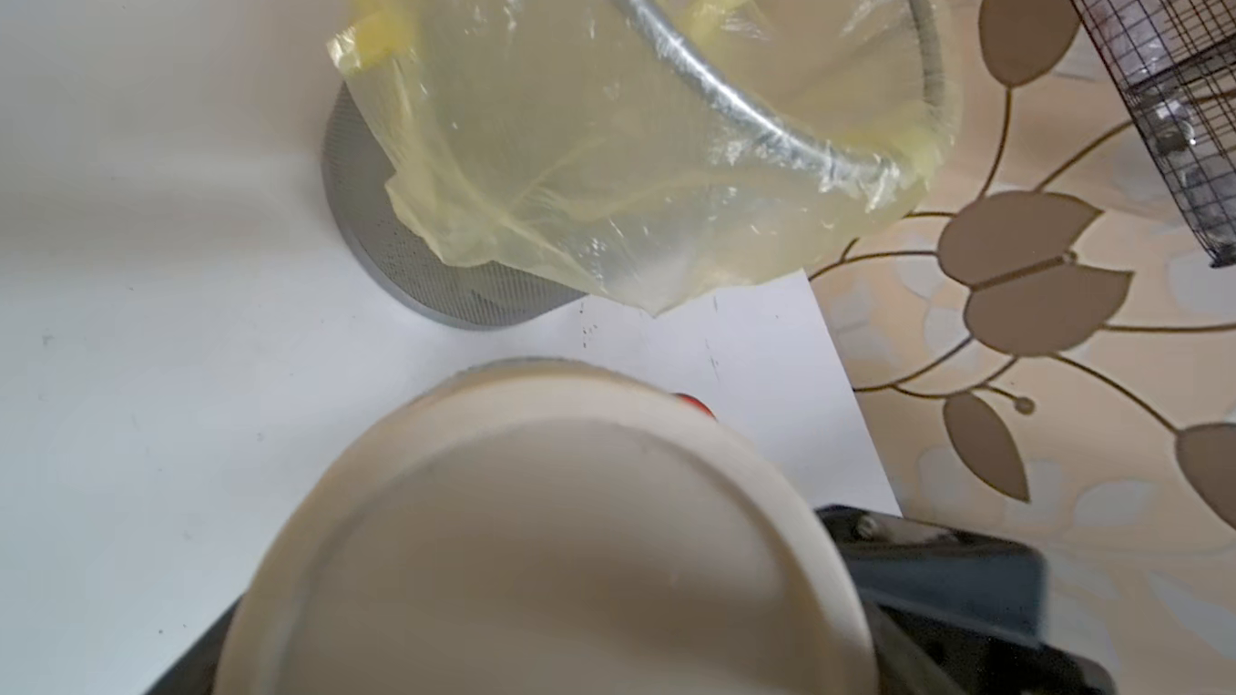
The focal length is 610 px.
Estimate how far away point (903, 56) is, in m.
0.31
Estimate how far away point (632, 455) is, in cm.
7.7
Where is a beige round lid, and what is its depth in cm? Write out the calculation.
Location: (548, 618)
Edge pixels: (250, 590), (852, 590)
Apparent span = 852 - 250 = 602 px
Physical span ~ 7.3 cm
Depth = focal length * physical span / apparent span = 610 * 7.3 / 602 = 7.4 cm
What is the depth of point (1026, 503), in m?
0.61
